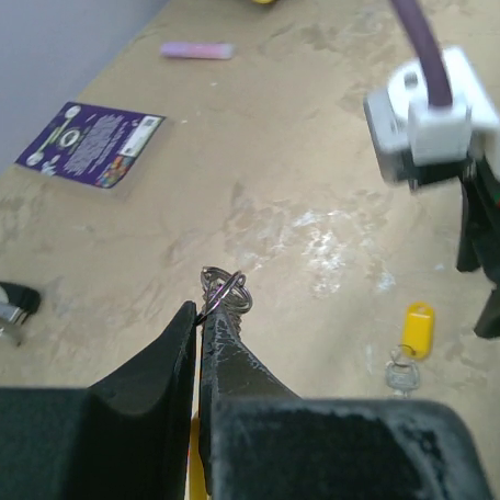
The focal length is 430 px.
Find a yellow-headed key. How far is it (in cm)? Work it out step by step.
Location: (418, 329)
Edge pixels: (414, 359), (423, 302)
Size in pixels = √((423 - 414)² + (359 - 302)²) = 58 px
Actual size ≈ 4.9 cm
Distance from the camera = focal length · actual size / size in pixels = 430 · 4.9 / 58 = 36.3 cm
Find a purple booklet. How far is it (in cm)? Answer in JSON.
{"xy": [92, 144], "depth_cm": 57.7}
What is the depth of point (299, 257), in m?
0.420
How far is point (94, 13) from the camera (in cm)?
66.2
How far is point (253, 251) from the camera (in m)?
0.439
